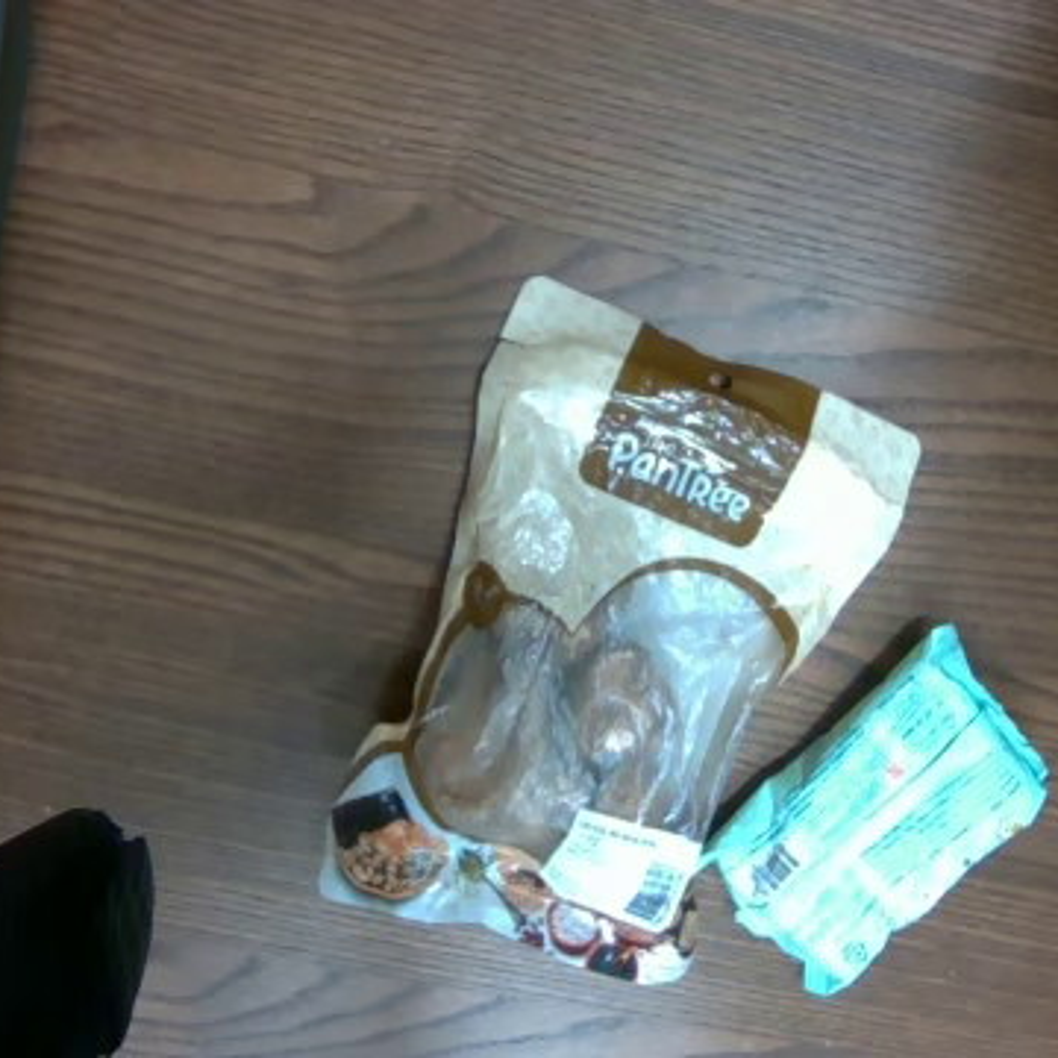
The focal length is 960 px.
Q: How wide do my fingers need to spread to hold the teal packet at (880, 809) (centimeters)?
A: 7.7
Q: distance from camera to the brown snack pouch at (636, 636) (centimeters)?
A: 33.3
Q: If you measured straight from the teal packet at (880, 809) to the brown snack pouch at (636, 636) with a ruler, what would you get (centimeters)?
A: 10.9
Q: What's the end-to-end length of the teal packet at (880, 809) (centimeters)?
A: 12.3
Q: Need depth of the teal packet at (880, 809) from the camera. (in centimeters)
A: 34.2
